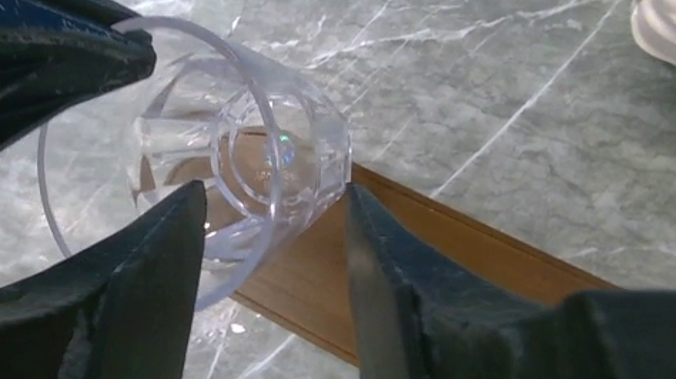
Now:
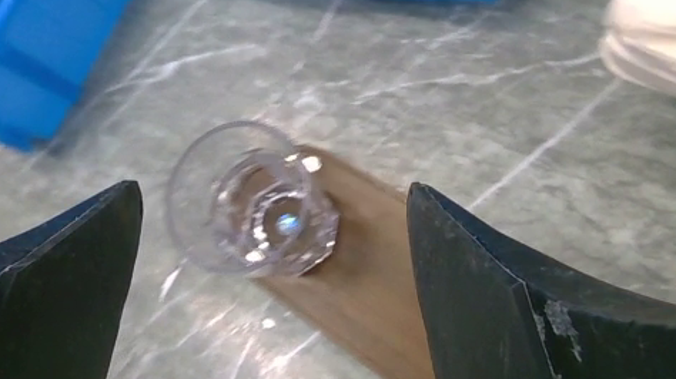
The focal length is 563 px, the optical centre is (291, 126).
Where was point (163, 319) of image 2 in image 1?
hidden
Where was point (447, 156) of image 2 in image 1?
[419, 124]
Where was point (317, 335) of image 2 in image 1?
[293, 336]
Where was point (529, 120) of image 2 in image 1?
[505, 80]
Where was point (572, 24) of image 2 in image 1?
out of view
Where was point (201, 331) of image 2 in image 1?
hidden
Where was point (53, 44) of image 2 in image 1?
out of view
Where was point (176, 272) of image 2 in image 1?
hidden
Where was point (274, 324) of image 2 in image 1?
[244, 328]
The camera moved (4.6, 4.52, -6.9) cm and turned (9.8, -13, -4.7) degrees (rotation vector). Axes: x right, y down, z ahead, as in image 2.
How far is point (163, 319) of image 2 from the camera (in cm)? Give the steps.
In image 1: hidden, so can't triangulate
Estimated depth ≈ 41.8 cm
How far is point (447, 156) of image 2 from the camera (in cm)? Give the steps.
In image 1: (419, 124)
Lens distortion: small
Without the rotation = (419, 124) rotated by (-9.8, 13, 4.7) degrees = (562, 243)
Disparity in x = 562 - 447 = 115 px
Pixels from centre = 562 - 291 = 271 px
Depth = (focal length · move right - pixels from centre · move ahead) / disparity = (563 · 4.6 - 271 · (-6.9)) / 115 = (2589.8 - (-1869.9)) / 115 = 4459.7 / 115 = 38.8 cm
